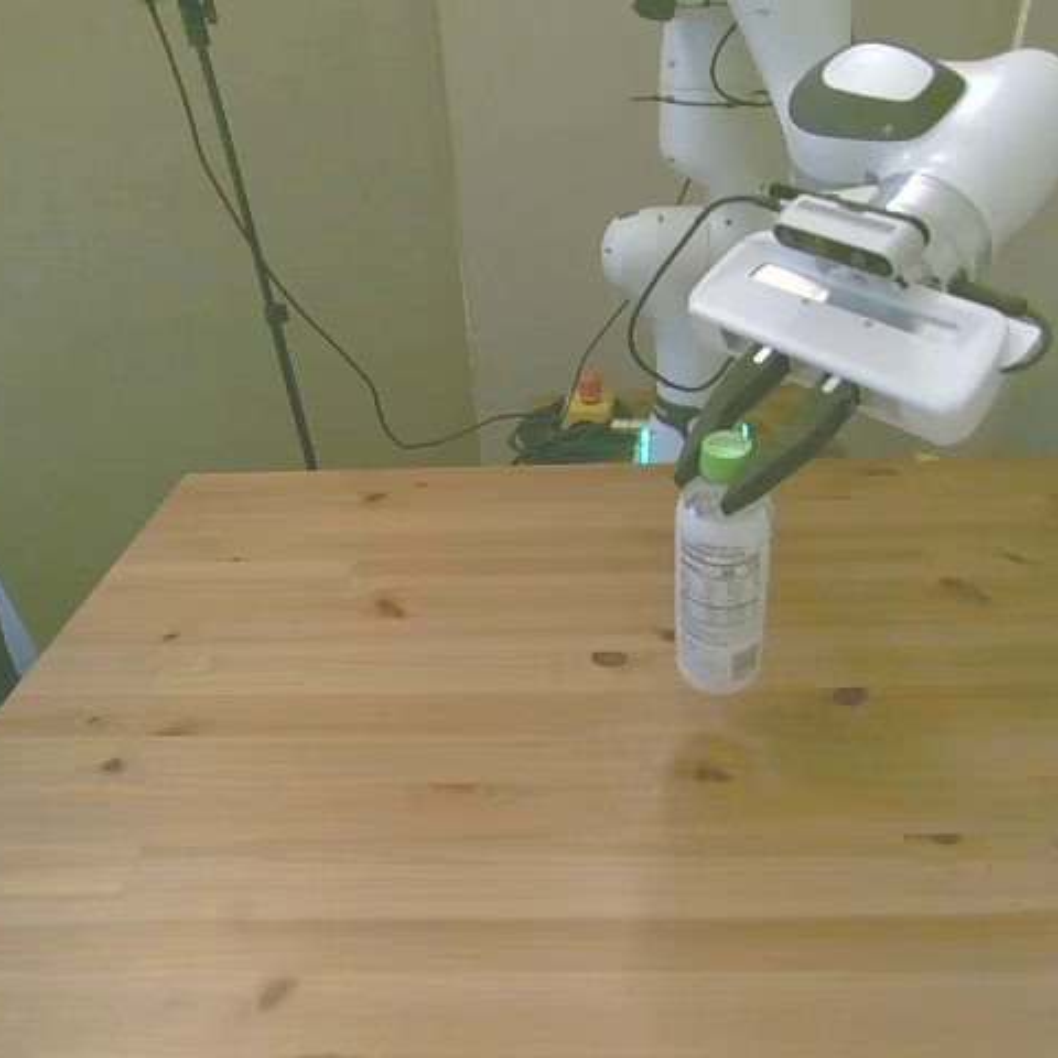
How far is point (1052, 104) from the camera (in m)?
0.51
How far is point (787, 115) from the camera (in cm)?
56.8
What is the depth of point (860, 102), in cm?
52.7
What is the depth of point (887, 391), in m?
0.47
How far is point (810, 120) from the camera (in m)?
0.55
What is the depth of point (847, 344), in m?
0.49
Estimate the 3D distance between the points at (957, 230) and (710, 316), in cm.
14.9
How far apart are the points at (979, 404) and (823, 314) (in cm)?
10.7
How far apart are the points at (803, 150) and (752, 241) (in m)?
0.07
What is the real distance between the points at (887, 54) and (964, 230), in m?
0.14
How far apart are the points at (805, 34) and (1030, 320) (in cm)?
35.6
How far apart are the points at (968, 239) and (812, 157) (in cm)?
12.4
